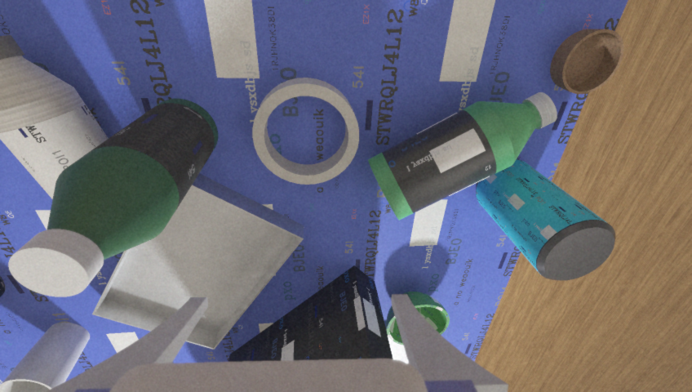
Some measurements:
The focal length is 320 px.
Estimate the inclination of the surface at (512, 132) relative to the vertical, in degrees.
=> 53
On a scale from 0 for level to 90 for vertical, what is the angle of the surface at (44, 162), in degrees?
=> 6
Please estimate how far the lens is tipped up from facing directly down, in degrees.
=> 32
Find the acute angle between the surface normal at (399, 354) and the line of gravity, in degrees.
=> 0
